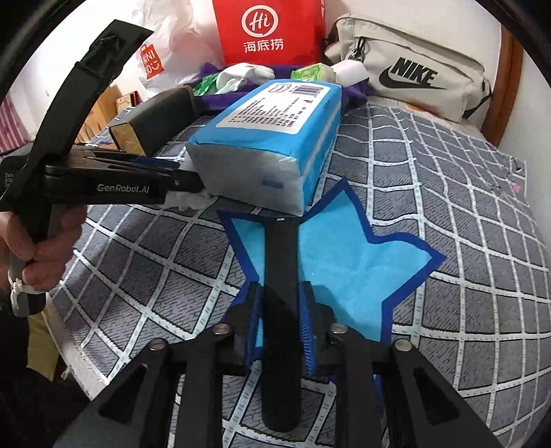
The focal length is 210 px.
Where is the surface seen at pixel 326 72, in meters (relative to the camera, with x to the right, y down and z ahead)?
(0.059, -0.207, 0.207)

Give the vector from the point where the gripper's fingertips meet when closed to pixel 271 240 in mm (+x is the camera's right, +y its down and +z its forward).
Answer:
(-7, -33, 11)

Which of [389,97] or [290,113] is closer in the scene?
[290,113]

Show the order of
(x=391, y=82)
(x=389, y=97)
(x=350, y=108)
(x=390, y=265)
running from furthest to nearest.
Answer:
(x=389, y=97) → (x=391, y=82) → (x=350, y=108) → (x=390, y=265)

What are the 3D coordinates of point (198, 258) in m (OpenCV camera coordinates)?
(-0.056, 0.017, 0.137)

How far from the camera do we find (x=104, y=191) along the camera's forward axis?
81mm

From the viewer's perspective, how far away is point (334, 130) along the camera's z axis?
19.6cm

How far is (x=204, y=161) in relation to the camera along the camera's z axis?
142 millimetres

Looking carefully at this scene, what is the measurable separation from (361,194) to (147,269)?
0.178 metres

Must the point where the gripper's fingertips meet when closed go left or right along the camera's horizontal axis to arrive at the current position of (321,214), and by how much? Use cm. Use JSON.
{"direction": "right", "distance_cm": 2.9}

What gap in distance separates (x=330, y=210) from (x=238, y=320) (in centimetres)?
10.5

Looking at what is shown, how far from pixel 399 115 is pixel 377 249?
260mm

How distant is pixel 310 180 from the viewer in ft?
0.475

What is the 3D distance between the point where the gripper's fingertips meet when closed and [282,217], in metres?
0.055

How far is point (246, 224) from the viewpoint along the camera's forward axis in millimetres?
151

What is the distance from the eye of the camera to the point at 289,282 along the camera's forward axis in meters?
0.121

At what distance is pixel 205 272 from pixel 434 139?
330mm

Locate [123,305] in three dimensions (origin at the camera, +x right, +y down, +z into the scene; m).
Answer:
(-0.117, 0.053, 0.121)

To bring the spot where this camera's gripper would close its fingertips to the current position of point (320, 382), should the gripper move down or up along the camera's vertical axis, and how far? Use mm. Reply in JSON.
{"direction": "down", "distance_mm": 38}

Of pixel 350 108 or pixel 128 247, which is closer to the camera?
pixel 128 247

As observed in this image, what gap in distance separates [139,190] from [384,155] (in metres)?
0.214

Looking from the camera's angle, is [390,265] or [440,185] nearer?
[390,265]

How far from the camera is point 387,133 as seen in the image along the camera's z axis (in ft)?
0.686

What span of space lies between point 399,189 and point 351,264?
85 mm

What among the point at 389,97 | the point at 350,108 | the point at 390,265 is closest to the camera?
the point at 390,265

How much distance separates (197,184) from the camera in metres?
0.165

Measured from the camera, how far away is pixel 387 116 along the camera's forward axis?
0.792ft
